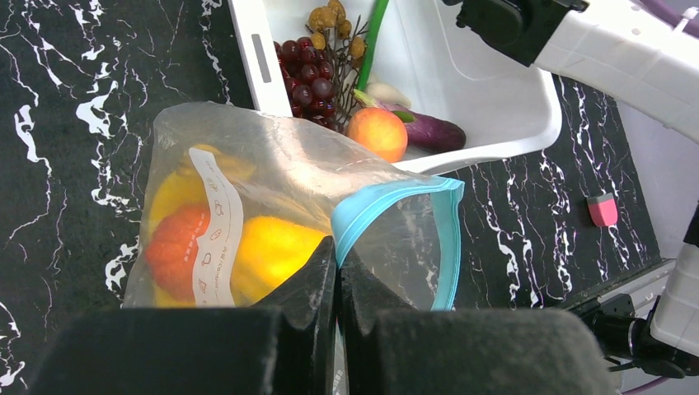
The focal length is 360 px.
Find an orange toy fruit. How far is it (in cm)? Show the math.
Pixel: (377, 131)
Endpoints: (353, 115), (406, 146)
Size in the image = sqrt((406 - 353)**2 + (146 - 115)**2) = 61 px
Physical size ~ 6.5 cm
Depth = focal length * physical size / size in the image = 360 * 6.5 / 61 = 38.4 cm
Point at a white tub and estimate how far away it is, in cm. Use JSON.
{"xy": [466, 86], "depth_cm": 46.0}
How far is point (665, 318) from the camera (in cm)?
40.7
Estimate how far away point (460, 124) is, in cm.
47.2
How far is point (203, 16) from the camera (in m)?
0.388
